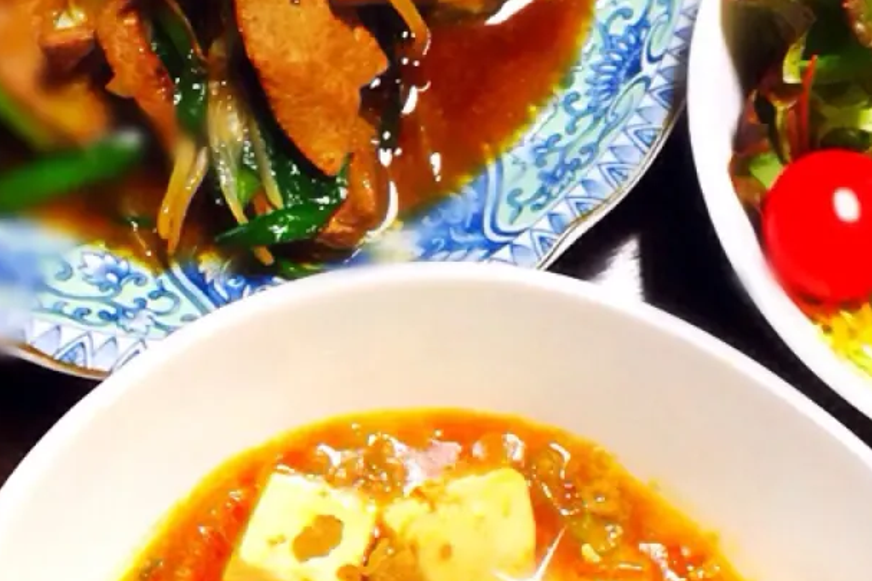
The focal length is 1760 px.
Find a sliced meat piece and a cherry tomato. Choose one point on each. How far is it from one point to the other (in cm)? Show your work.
Sliced meat piece: pixel (303, 35), depth ~ 31.4 cm
Cherry tomato: pixel (836, 226), depth ~ 29.4 cm
Offset in the image plane ~ 9.9 cm
Depth offset = 31.4 - 29.4 = 2.0 cm
Straight-line distance = sqrt(offset in the image plane**2 + depth offset**2) = sqrt(9.9**2 + 2.0**2) = 10.1 cm
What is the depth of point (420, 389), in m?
0.310
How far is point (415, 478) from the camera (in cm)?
31.3
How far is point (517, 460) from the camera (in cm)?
31.4
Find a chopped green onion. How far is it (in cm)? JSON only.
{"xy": [59, 173], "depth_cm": 31.3}
